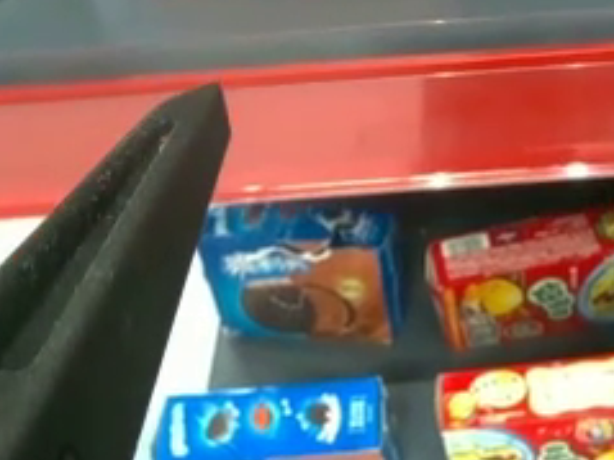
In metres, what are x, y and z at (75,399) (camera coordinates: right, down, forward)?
(-0.022, 0.016, 0.089)

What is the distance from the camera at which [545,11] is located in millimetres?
225

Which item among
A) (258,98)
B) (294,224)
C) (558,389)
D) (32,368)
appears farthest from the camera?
(294,224)

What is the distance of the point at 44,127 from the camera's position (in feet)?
0.845

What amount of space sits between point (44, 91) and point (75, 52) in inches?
0.54

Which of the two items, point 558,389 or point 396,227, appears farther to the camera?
point 396,227

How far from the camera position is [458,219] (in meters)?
0.615

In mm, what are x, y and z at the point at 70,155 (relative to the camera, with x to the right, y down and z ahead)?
(-66, -22, 260)

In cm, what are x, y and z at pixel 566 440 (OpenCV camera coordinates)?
(16.4, 13.4, 51.3)

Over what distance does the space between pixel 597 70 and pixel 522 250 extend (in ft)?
1.193

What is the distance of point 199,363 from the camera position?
685 millimetres

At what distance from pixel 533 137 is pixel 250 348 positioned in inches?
18.49

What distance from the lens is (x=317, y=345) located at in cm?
66.5

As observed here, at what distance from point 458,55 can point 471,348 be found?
434 mm

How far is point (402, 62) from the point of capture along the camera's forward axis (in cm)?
23.1

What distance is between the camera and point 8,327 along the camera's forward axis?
0.303 ft

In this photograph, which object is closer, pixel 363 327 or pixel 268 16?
pixel 268 16

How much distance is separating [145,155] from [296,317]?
54.4 cm

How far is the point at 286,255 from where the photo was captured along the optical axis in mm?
609

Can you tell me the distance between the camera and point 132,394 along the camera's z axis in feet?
0.336

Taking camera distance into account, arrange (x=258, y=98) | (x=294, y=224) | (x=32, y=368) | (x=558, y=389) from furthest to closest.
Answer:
(x=294, y=224), (x=558, y=389), (x=258, y=98), (x=32, y=368)

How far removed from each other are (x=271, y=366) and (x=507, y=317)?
186mm

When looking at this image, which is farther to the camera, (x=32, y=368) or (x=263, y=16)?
(x=263, y=16)
